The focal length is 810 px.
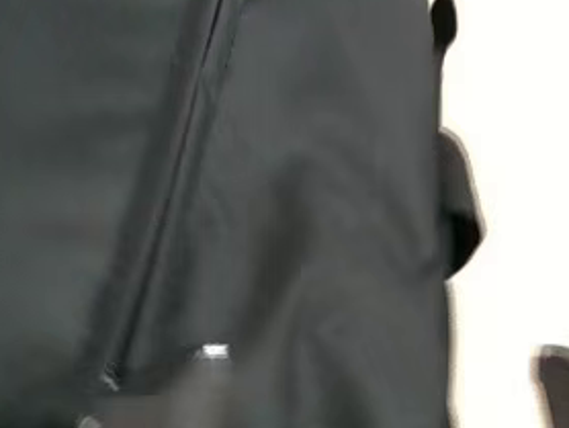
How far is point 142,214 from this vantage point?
0.193 m

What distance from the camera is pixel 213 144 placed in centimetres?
21.9

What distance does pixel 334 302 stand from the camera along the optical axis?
0.670 feet

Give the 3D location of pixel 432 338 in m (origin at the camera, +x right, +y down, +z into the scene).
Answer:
(0.039, 0.033, 0.211)

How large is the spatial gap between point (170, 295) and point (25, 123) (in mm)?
52

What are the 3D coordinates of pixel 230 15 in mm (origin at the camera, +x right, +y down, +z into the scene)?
(-16, -57, 243)

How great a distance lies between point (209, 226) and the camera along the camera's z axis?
0.202m

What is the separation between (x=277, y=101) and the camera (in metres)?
0.241

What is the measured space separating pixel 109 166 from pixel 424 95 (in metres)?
0.133

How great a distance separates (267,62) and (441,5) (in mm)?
144

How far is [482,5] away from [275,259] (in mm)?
265

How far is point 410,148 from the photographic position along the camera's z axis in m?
0.265

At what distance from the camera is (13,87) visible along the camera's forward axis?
19.3 cm

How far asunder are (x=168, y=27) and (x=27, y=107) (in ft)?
0.169

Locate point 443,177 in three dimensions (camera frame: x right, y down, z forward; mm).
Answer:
(51, -12, 264)

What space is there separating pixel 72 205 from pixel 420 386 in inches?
3.69

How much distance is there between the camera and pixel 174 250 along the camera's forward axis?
19.2 centimetres

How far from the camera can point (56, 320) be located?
0.166 m
